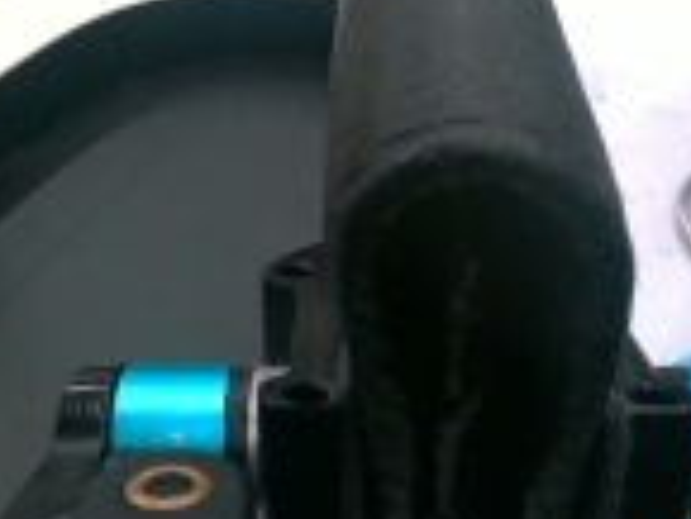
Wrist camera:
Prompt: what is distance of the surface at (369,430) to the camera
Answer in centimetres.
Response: 7.7 cm.

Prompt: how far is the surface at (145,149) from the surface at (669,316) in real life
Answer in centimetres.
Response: 18.8 cm.

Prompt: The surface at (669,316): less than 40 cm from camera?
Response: Yes.

